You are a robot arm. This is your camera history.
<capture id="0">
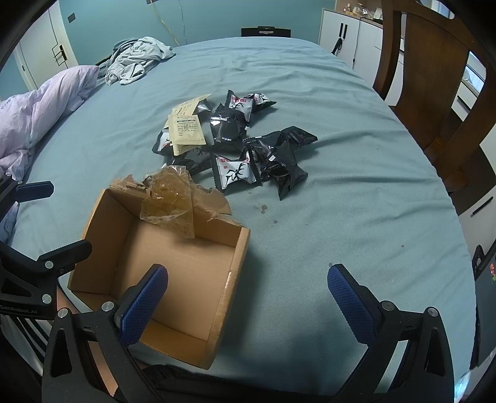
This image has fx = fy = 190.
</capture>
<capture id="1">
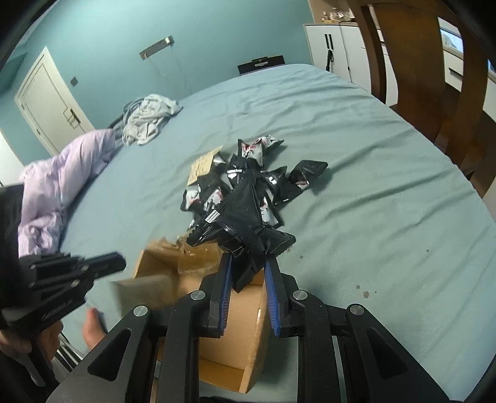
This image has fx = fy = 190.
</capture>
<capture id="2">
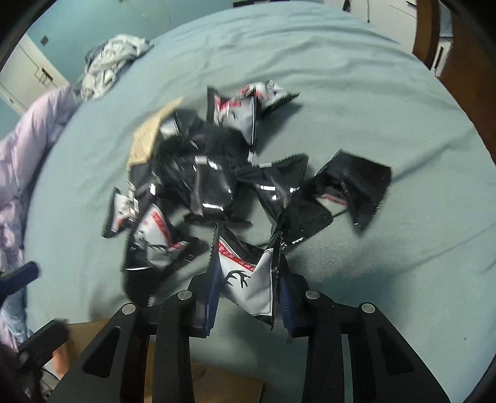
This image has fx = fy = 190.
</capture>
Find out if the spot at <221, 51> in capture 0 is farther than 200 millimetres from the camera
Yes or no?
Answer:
Yes.
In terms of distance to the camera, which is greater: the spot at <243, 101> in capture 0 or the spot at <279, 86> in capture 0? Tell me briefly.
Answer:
Probably the spot at <279, 86> in capture 0.
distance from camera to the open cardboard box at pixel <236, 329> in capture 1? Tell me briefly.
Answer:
Approximately 216 millimetres.
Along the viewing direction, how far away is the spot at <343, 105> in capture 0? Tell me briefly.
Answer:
I'd say 347 millimetres.
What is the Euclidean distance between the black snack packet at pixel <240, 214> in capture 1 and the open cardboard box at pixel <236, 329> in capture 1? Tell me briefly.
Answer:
About 178 millimetres, straight-line.
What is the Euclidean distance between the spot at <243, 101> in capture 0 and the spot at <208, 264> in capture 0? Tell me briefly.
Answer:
It comes to 268 millimetres.
